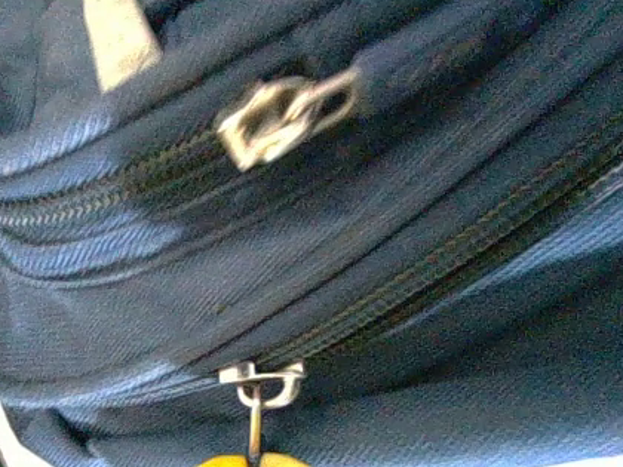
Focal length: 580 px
How far is the point at <330, 70> from me, looking through this camera in inches? Just the number.
3.0
How far is the point at <131, 135> from me, looking through this camera in inches? Just the number.
3.0
How far is the point at <272, 347> from me, looking through this camera in inches? Just the number.
3.5
How far is the point at <613, 446> from me, looking through this camera in inches? Just the number.
3.6
How far is the point at <466, 409> from me, looking through this camera in inches? Just the number.
3.8
How far is the point at <54, 332> from me, looking through this camera in inches? Just the number.
3.9
